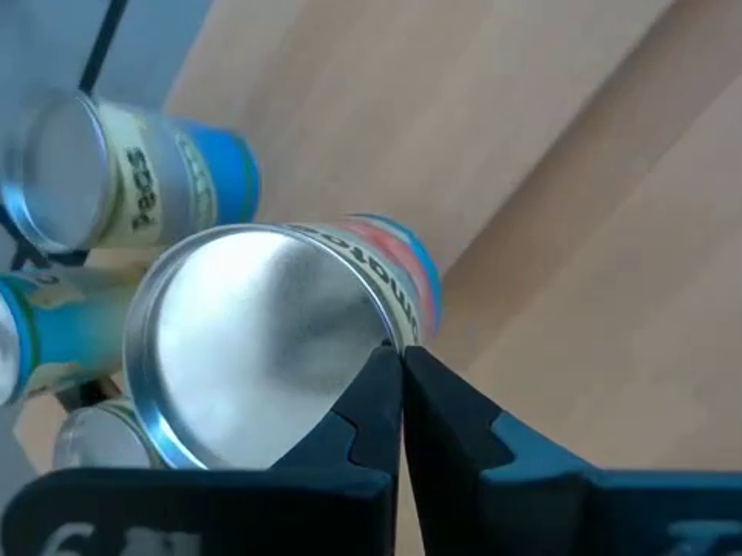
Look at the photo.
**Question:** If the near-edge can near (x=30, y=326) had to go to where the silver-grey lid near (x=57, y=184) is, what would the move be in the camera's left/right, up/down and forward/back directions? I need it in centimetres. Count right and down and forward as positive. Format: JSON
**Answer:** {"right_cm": 2.7, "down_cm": -6.3, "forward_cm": -2.4}

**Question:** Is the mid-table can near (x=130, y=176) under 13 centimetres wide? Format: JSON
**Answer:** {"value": true}

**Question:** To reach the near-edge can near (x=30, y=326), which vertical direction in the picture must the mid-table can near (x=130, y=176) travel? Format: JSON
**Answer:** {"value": "down"}

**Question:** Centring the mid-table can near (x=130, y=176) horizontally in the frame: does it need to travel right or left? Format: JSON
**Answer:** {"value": "right"}

